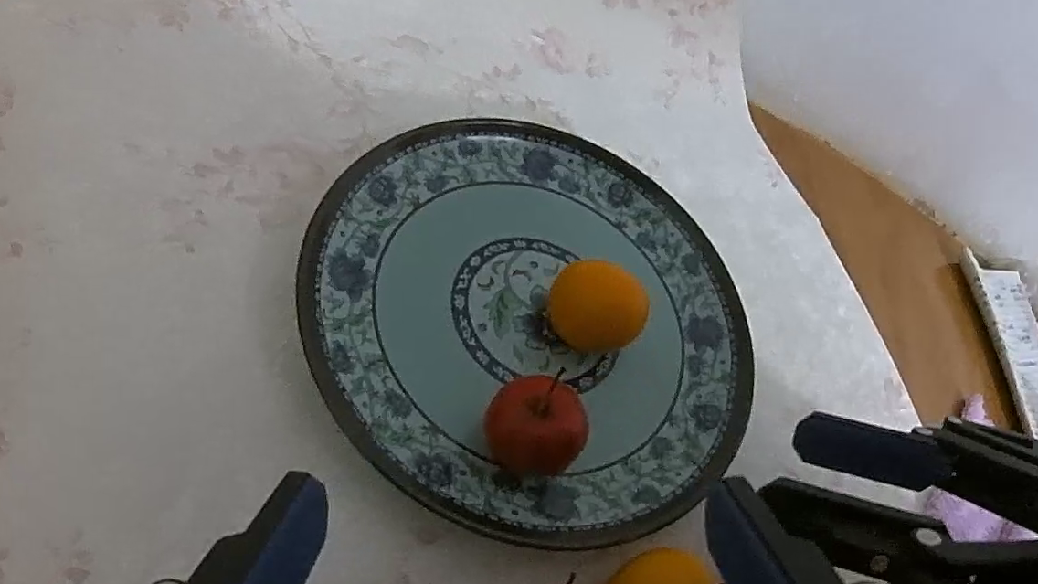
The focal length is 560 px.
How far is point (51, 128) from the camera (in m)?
0.172
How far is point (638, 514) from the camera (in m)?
0.176
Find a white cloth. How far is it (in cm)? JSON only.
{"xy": [80, 218], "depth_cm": 16.9}
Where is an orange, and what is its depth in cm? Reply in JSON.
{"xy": [597, 305], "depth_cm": 19.3}
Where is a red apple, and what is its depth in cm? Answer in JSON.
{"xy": [534, 424], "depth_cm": 16.1}
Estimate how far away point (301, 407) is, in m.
0.171
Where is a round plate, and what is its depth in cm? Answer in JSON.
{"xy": [354, 218], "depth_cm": 19.6}
